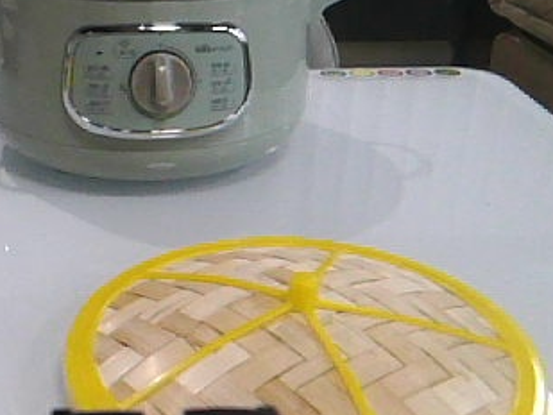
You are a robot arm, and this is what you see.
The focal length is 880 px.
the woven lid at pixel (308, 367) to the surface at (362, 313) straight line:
4.8 cm
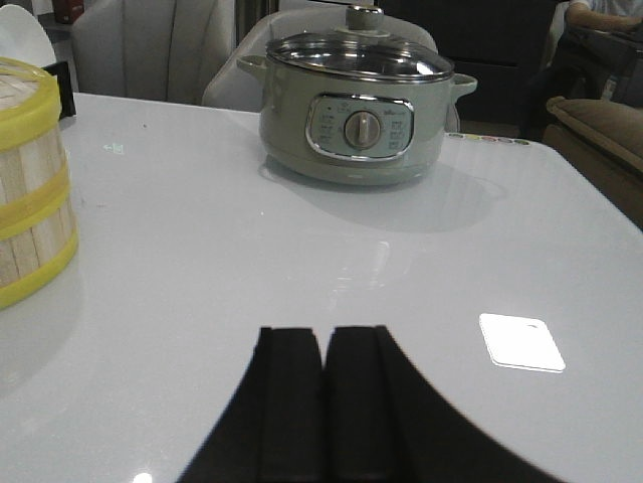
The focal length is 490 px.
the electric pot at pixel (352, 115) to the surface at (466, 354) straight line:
28.8 cm
